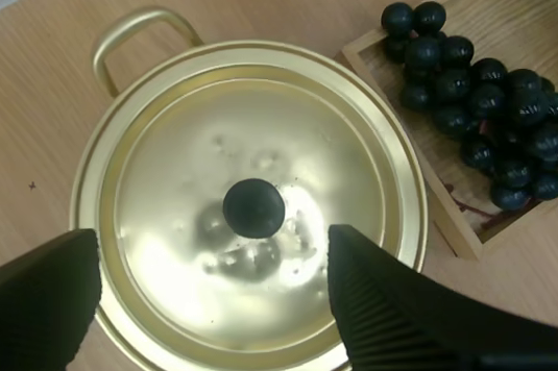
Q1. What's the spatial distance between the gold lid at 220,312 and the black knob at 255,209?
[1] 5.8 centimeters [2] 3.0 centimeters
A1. [1]

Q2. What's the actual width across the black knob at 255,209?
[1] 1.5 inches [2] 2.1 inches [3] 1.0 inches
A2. [3]

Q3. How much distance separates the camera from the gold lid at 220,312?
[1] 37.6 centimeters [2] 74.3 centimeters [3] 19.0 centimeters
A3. [3]

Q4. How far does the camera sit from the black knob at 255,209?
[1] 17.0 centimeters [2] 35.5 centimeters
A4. [1]

